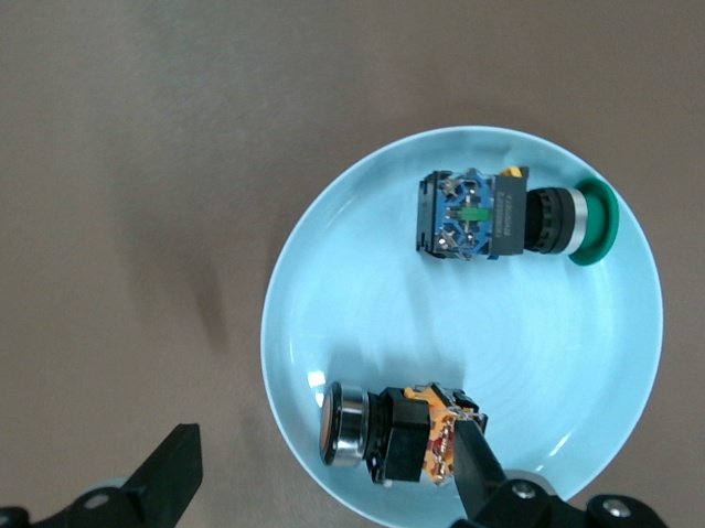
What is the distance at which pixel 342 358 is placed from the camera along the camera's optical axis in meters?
0.20

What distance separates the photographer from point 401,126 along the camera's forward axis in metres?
0.19

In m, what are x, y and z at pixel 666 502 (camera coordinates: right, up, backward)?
(0.167, -0.127, -0.223)

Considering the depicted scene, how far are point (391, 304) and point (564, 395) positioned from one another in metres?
0.10

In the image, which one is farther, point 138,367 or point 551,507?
point 138,367

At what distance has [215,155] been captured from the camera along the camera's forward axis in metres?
0.19

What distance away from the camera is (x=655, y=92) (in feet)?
0.68

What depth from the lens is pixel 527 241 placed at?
0.18 meters

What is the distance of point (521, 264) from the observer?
0.664 ft

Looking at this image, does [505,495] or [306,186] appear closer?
[505,495]

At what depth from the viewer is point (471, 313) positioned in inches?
7.97

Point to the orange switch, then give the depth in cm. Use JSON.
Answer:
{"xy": [390, 435], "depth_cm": 17.4}

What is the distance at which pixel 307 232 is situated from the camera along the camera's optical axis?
0.18 meters

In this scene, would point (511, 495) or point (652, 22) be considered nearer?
point (511, 495)

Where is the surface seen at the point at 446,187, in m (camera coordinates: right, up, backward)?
(0.037, 0.030, -0.168)

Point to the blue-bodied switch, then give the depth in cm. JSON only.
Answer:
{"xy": [503, 215], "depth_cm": 16.8}

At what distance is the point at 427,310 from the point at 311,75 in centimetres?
11.8

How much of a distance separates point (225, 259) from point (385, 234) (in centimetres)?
7.2

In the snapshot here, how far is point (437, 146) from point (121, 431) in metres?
0.19
